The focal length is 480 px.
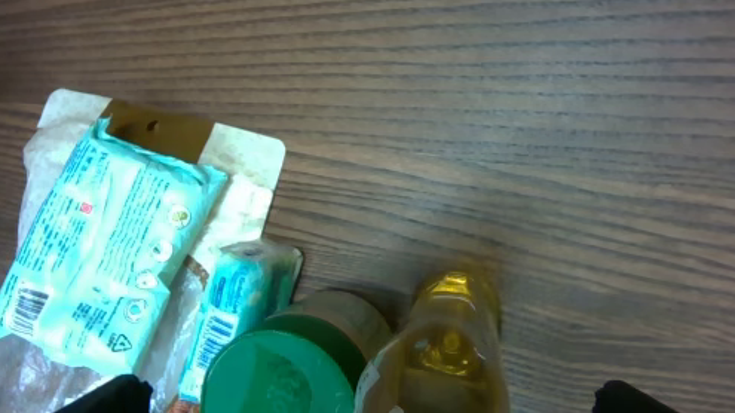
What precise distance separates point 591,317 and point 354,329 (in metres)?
0.119

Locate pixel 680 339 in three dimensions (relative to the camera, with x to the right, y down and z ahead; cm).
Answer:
(15.0, 6.4, 22.2)

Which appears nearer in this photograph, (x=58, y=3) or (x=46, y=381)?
(x=46, y=381)

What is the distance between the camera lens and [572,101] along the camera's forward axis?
0.233 meters

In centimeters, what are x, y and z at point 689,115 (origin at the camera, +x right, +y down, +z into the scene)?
(15.0, -4.3, 22.0)

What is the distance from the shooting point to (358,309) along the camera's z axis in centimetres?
22.9

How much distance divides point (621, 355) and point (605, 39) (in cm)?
15.3

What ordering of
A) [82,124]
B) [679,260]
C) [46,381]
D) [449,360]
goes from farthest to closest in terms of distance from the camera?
[82,124], [46,381], [679,260], [449,360]

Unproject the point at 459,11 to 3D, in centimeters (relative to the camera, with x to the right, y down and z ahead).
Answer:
(4.7, -9.8, 24.5)

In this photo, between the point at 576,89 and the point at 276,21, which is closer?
the point at 576,89

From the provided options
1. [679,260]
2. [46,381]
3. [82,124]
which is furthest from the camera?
[82,124]

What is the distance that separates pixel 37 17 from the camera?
11.96 inches

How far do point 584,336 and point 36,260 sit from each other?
0.276 meters

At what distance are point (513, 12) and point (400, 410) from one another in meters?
0.203

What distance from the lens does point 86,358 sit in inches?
9.83

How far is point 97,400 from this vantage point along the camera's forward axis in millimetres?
77

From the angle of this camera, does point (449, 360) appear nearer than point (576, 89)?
Yes

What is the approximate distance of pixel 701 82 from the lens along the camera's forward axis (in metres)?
0.219

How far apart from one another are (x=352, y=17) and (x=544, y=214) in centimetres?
14.2

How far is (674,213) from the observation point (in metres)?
0.222

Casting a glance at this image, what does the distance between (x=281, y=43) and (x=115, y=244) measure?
0.137m

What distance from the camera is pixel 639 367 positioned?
0.741ft

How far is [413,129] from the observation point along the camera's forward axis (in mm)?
251
